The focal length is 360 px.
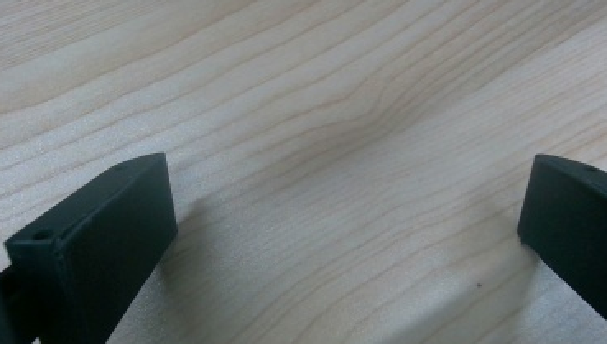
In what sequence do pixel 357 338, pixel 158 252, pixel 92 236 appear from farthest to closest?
1. pixel 357 338
2. pixel 158 252
3. pixel 92 236

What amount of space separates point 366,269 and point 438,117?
2.64 inches

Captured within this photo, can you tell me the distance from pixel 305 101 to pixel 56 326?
0.11m

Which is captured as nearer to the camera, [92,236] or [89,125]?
[92,236]

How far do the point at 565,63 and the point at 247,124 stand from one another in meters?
0.14

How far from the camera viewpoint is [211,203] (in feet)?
0.44

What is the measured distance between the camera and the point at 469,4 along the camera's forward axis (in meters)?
0.16

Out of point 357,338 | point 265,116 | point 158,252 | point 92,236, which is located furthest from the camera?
point 265,116

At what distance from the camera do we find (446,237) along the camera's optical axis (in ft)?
0.42

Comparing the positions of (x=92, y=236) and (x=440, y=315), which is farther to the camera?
(x=440, y=315)

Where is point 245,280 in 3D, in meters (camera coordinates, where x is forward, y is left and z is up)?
(0.124, 0.020, -0.037)

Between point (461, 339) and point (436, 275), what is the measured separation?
0.070ft

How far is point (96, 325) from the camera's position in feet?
0.22

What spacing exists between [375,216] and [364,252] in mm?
14

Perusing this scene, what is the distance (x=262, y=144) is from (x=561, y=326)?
12.2cm

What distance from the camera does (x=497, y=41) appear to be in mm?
152

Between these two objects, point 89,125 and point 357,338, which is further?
point 89,125

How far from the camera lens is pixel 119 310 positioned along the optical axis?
0.07 meters

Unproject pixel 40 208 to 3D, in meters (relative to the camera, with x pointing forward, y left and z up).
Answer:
(0.134, 0.096, -0.013)

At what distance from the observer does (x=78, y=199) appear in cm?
7.2

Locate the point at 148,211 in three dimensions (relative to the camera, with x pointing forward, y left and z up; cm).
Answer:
(8.4, 3.6, -0.9)

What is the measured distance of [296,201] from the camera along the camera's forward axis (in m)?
0.13

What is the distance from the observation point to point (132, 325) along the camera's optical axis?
120 mm
